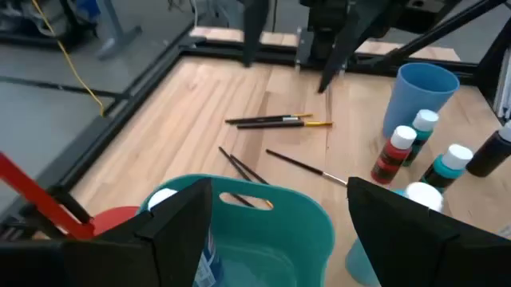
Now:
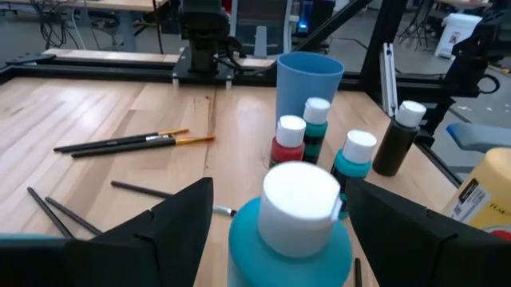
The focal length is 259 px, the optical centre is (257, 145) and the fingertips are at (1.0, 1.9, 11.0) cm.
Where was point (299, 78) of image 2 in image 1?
[415, 93]
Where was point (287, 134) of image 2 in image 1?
[401, 140]
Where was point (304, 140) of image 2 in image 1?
[412, 144]
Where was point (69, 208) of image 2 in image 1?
[245, 164]
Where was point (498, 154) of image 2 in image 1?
out of view
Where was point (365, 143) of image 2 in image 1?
[463, 157]
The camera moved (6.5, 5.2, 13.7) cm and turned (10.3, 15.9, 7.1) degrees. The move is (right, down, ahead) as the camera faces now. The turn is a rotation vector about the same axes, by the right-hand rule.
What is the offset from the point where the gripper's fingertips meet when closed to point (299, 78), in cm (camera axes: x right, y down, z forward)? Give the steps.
Match in image 1: (415, 93)
Lens distortion: small
Without the rotation = (415, 93) rotated by (-10.3, -15.9, -7.1) degrees = (323, 131)
Shift in y = 131 - 78 = 53 px
Pixels from centre = 131 - 145 = -14 px
Depth = (focal length * move down - pixels from centre * move ahead) / shift = (259 * 5.2 - (-14) * 13.7) / 53 = (1346.8 - (-191.8)) / 53 = 1538.6 / 53 = 29.0 cm
Right of the camera = (x - centre x) * depth / focal length = (299 - 257) * 29.0 / 259 = 4.7 cm
Down from the camera = (y - centre y) * depth / focal length = (78 - 145) * 29.0 / 259 = -7.5 cm
Offset = (right, down, depth) - fingertips = (4.7, -7.5, 29.0) - (1.0, 1.9, 11.0) = (3.7, -9.4, 18.0) cm
Would the fingertips close on that exact spot? no
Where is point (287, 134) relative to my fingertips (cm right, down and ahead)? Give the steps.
Match in image 1: (401, 140)
Lens distortion: small
Without the rotation = (401, 140) rotated by (-10.3, -15.9, -7.1) degrees = (320, 173)
Shift in y = 173 - 134 = 39 px
Pixels from centre = 173 - 145 = 28 px
Depth = (focal length * move down - pixels from centre * move ahead) / shift = (259 * 5.2 - 28 * 13.7) / 39 = (1346.8 - 383.6) / 39 = 963.2 / 39 = 24.7 cm
Right of the camera = (x - centre x) * depth / focal length = (287 - 257) * 24.7 / 259 = 2.9 cm
Down from the camera = (y - centre y) * depth / focal length = (134 - 145) * 24.7 / 259 = -1.0 cm
Offset = (right, down, depth) - fingertips = (2.9, -1.0, 24.7) - (1.0, 1.9, 11.0) = (1.9, -2.9, 13.7) cm
Would the fingertips close on that exact spot? no
